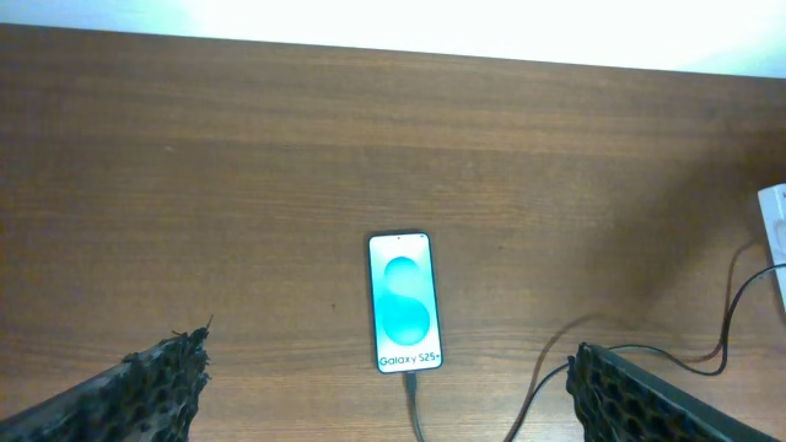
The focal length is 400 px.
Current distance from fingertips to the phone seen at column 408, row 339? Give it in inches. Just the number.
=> 14.9
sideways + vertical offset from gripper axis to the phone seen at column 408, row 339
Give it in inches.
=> 0.6 right / 9.9 down
